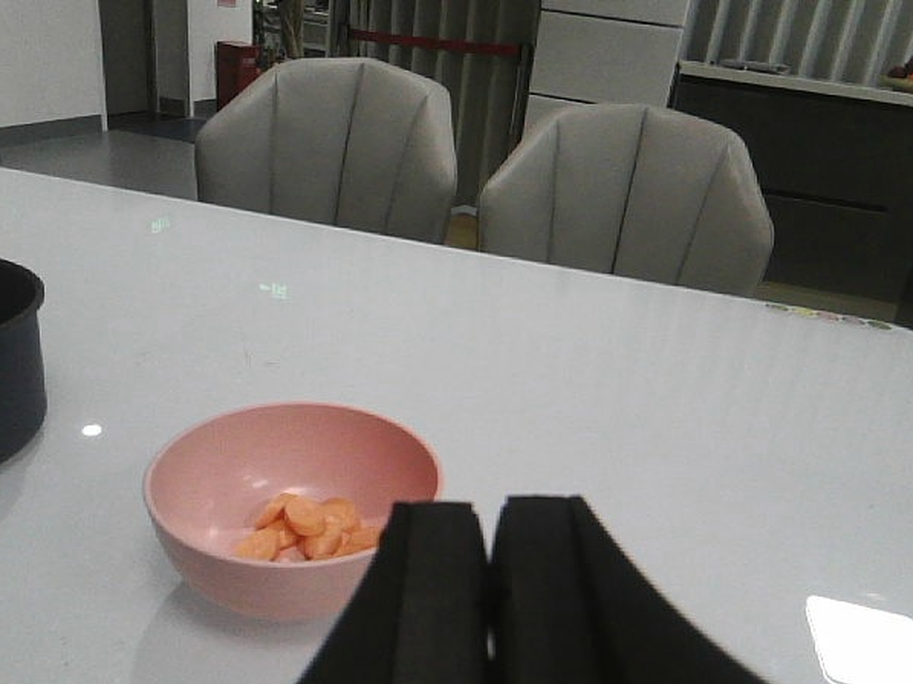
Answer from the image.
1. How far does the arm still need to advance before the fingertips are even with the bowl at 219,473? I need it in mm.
240 millimeters
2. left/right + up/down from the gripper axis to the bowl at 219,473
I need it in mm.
133 millimeters to the left, 124 millimeters down
